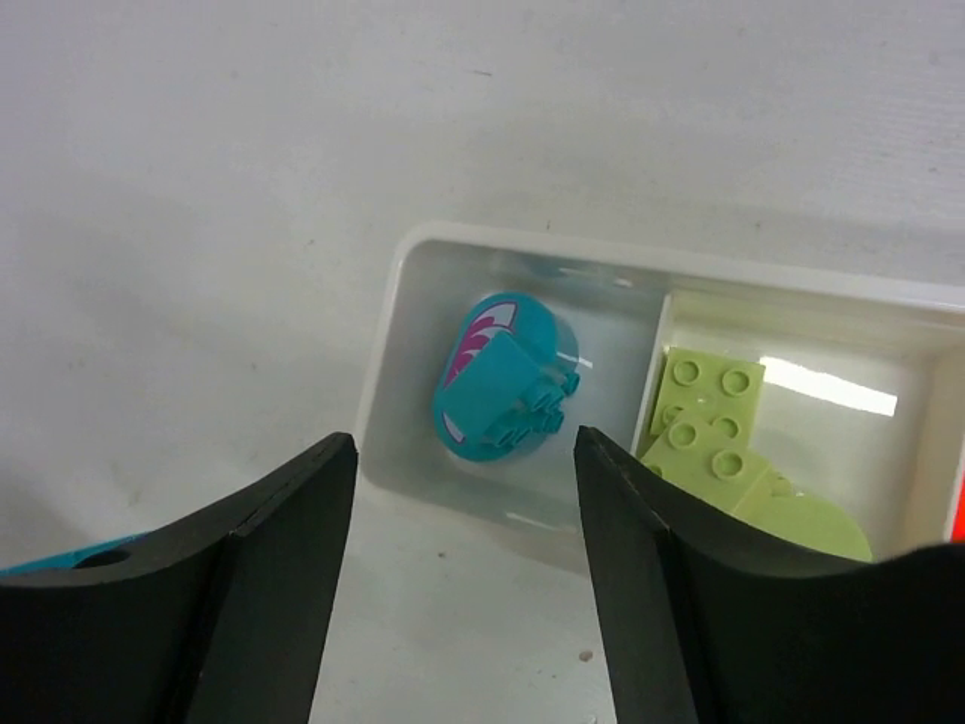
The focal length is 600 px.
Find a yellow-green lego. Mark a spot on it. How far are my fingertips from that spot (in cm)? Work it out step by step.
Where the fingertips would meet: at (464, 443), depth: about 14.9 cm
Yellow-green lego: at (712, 385), depth: about 19.8 cm
Ahead = object depth - fingertip depth = 19.8 - 14.9 = 4.9 cm
Right of the fingertips: about 8.1 cm
Down from the fingertips: about -1.3 cm
Straight-line distance = sqrt(ahead^2 + right^2 + down^2) = sqrt(4.9^2 + 8.1^2 + (-1.3)^2) = 9.6 cm
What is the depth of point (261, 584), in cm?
8.7
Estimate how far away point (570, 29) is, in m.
0.259
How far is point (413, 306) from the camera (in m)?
0.213
